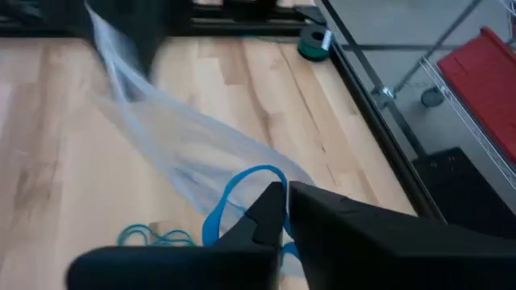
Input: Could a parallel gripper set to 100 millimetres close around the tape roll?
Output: yes
